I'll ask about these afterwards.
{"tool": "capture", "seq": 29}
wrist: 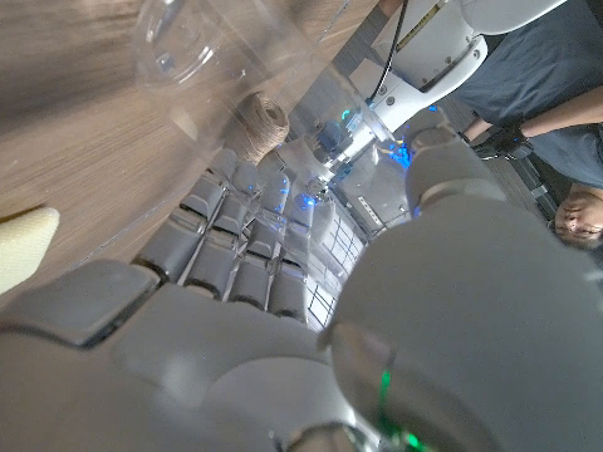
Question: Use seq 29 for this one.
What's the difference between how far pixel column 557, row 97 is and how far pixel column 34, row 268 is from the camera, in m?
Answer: by 0.978 m

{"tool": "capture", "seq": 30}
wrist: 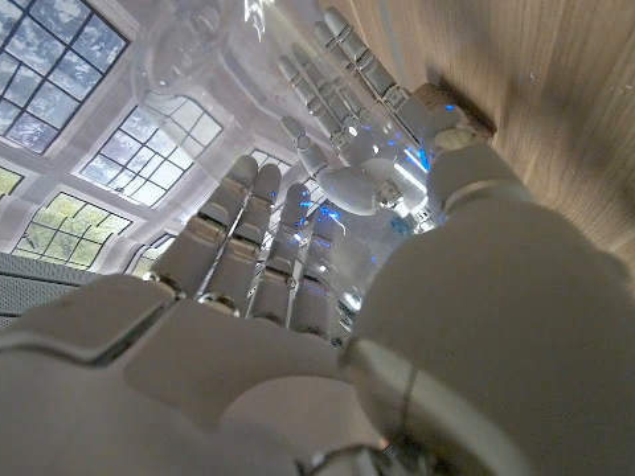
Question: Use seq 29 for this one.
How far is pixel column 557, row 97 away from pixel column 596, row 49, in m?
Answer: It's about 0.148 m.

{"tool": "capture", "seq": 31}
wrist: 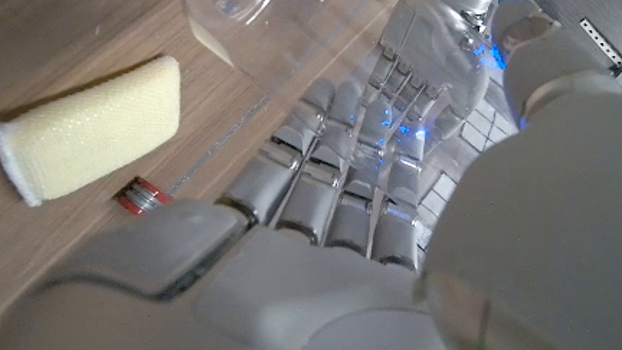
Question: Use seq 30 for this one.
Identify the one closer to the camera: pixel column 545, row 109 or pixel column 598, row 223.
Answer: Pixel column 545, row 109, it seems.

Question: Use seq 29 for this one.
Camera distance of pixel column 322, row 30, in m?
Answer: Estimated at 0.421 m.

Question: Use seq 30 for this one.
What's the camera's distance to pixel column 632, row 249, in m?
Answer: I'd estimate 0.308 m.

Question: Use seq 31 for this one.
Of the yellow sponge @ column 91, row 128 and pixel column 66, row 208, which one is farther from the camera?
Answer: I'd go with pixel column 66, row 208.

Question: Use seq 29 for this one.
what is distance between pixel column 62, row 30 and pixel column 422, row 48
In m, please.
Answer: approx 0.270 m

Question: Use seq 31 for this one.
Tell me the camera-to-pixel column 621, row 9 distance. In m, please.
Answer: Around 1.376 m.

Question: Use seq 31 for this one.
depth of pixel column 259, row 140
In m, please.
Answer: 0.573 m from the camera.

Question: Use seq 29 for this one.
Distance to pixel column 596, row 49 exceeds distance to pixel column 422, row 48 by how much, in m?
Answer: 0.814 m, approximately.

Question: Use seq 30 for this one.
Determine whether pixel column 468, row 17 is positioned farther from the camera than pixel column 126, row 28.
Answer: Nope.

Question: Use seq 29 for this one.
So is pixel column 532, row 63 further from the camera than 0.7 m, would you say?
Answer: Yep.

